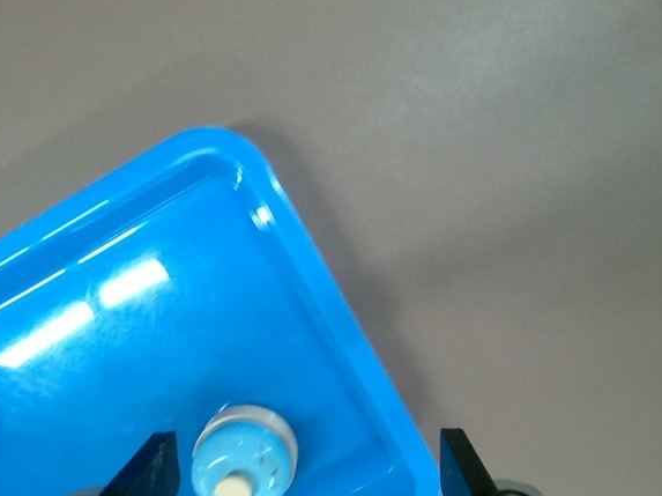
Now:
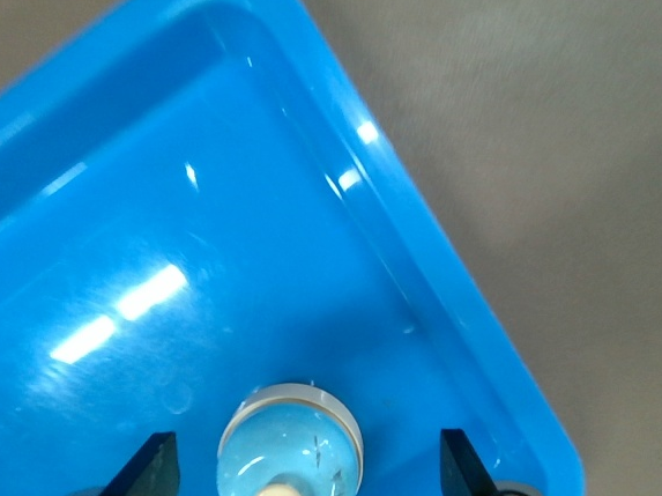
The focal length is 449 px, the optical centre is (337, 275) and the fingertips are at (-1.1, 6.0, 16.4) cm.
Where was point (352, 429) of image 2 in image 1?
[290, 439]
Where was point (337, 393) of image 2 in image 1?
[282, 412]
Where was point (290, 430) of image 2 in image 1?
[244, 440]
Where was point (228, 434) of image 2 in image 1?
[201, 439]
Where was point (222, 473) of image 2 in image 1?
[195, 467]
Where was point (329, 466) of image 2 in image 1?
[269, 466]
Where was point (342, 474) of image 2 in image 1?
[278, 471]
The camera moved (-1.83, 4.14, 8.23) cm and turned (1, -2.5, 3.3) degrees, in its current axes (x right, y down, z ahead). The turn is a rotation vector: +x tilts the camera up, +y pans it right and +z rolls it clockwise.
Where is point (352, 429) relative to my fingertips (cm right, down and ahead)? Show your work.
Match in image 1: (290, 439)
Lens distortion: small
Without the rotation = (290, 439) rotated by (-1, 2.5, -3.3) degrees = (319, 449)
Parallax in x = 319 - 352 = -33 px
Pixels from centre = 319 - 337 = -18 px
Depth = (focal length · move right - pixels from centre · move ahead) / parallax = (449 · (-1.83) - (-18) · 8.23) / (-33) = (-821.67 - (-148.14)) / (-33) = -673.53 / (-33) = 20.4 cm
Right of the camera = (x - centre x) · depth / focal length = (352 - 337) · 20.4 / 449 = 0.7 cm
Down from the camera = (y - centre y) · depth / focal length = (429 - 275) · 20.4 / 449 = 7.0 cm
Offset = (right, down, depth) - fingertips = (0.7, 7.0, 20.4) - (-1.1, 6.0, 16.4) = (1.8, 1.0, 4.0) cm
If I closed now, would that point be between the fingertips? no
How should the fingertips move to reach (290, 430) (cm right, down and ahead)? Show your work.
Match in image 1: (244, 440)
Lens distortion: small
Without the rotation = (244, 440) rotated by (-1, 2.5, -3.3) degrees = (274, 452)
Parallax in y = 452 - 430 = 22 px
Pixels from centre = 452 - 275 = 177 px
Depth = (focal length · move down - pixels from centre · move ahead) / parallax = (449 · 4.14 - 177 · 8.23) / 22 = (1858.86 - 1456.71) / 22 = 402.15 / 22 = 18.3 cm
Right of the camera = (x - centre x) · depth / focal length = (290 - 337) · 18.3 / 449 = -1.9 cm
Down from the camera = (y - centre y) · depth / focal length = (430 - 275) · 18.3 / 449 = 6.3 cm
Offset = (right, down, depth) - fingertips = (-1.9, 6.3, 18.3) - (-1.1, 6.0, 16.4) = (-0.8, 0.3, 1.9) cm
If I closed now, would that point be between the fingertips? no
